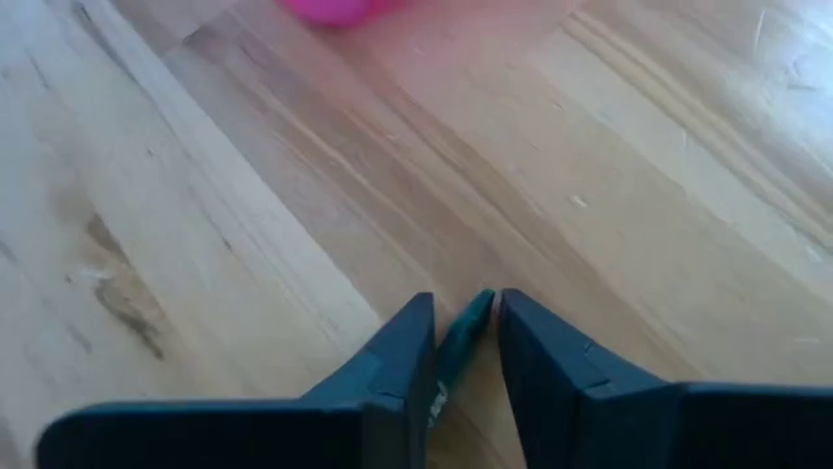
Query: How far do the arm's fingertips sit from the green pen at x=462, y=335 in centimeters? Digits only.
Result: 1.4
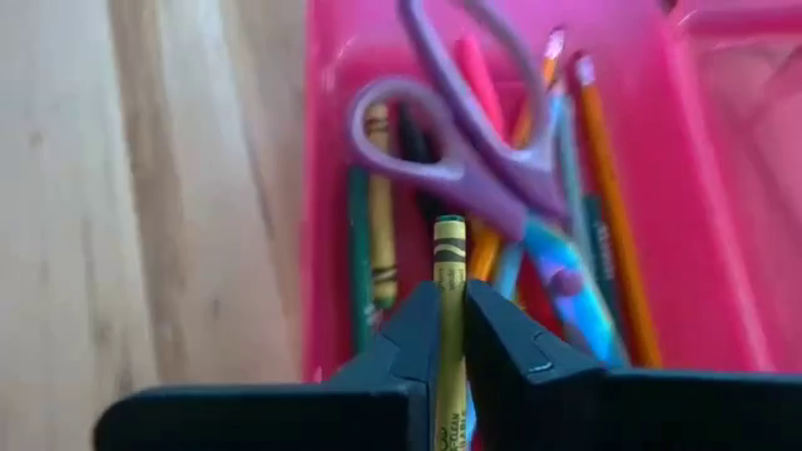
Query: How far do the arm's fingertips sit from the yellow-green crayon at x=450, y=301 in centimeters? Digits only.
Result: 1.4
